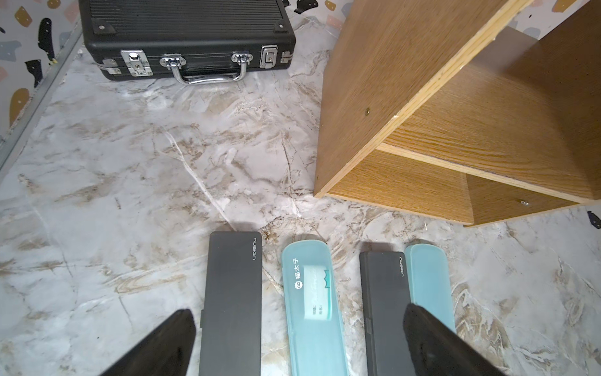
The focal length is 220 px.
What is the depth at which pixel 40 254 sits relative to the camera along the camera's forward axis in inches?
9.86

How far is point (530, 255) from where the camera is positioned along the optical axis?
1.467ft

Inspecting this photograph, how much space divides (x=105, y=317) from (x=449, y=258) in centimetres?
52.1

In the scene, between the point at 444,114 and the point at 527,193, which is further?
the point at 527,193

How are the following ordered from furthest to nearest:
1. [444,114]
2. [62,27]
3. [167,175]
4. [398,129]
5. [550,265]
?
[550,265] > [62,27] > [167,175] > [444,114] > [398,129]

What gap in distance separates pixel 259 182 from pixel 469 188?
40.0 centimetres

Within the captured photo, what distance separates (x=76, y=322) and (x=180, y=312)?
270 mm

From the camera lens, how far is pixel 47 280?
0.802 ft

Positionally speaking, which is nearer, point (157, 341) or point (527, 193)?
point (157, 341)

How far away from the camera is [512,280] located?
1.363ft

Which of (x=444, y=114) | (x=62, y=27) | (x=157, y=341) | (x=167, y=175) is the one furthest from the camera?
(x=62, y=27)

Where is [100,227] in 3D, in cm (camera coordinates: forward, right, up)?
(27.4, -25.4, -4.7)

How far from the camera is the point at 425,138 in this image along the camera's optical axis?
22.5 centimetres

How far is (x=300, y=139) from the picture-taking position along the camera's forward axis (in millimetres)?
392

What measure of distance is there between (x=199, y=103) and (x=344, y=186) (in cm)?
27.1

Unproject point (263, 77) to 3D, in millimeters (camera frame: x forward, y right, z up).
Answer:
(411, -69, 191)

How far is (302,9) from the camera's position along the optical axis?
1.641 feet

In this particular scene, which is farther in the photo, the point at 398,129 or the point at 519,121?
the point at 519,121

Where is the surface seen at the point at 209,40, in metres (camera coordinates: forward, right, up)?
(0.330, -0.135, 0.204)

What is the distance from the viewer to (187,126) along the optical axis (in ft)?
1.133

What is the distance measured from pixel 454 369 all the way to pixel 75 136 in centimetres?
44.1

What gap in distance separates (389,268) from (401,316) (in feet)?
0.205

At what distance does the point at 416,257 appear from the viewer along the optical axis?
0.358 metres
